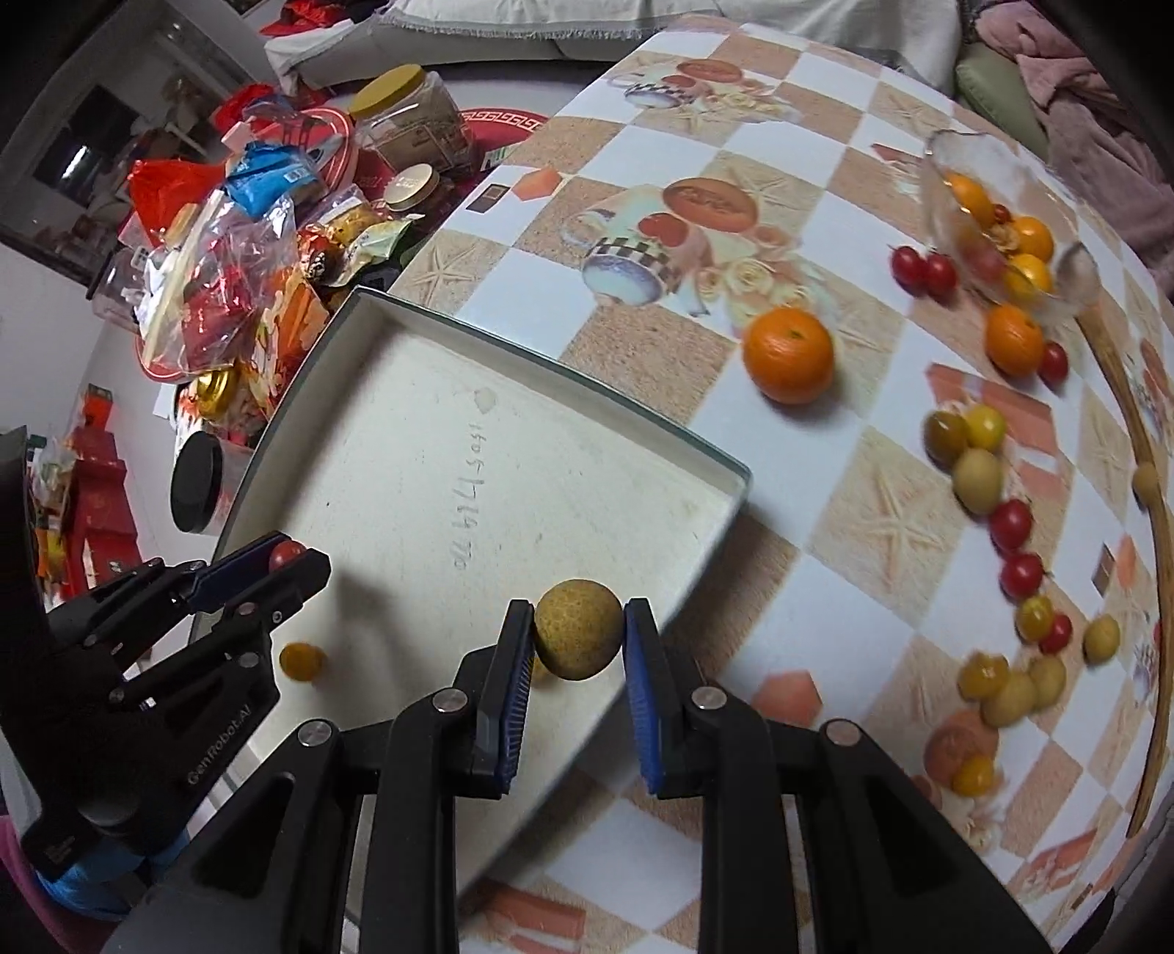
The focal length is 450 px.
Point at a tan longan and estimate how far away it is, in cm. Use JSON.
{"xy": [577, 637], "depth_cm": 10.7}
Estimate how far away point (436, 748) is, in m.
0.062
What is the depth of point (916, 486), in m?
0.153
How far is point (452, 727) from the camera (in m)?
0.068
